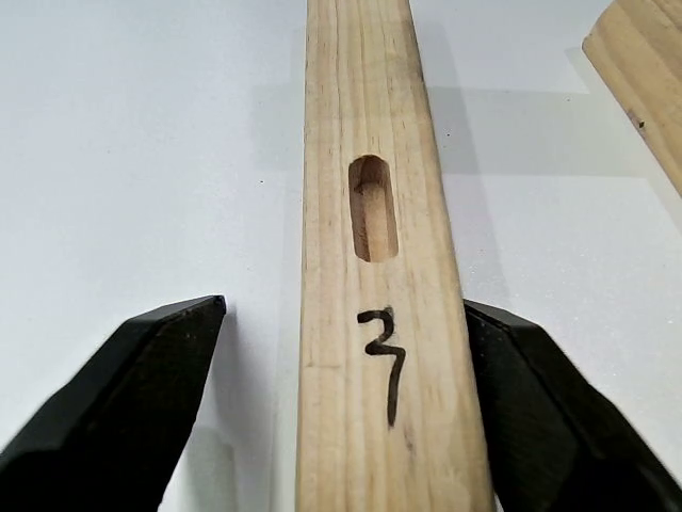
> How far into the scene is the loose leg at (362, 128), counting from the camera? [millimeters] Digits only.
95
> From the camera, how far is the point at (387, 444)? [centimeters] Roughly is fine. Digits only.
7
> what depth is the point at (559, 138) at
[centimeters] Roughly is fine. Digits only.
13
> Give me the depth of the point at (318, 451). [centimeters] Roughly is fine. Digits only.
7
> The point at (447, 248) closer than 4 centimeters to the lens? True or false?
false
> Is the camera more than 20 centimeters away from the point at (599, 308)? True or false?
false
